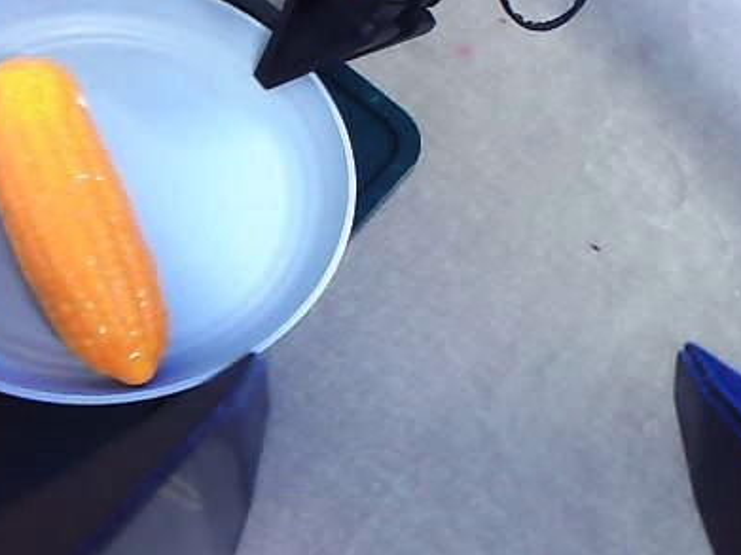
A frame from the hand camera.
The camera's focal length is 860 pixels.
Using clock directions with 12 straight ahead, is the corn nearer 9 o'clock or 3 o'clock for someone in front of the camera facing it? -> 3 o'clock
To group a napkin with the corn, which side of the photo, right or left, should it be placed on? -> left
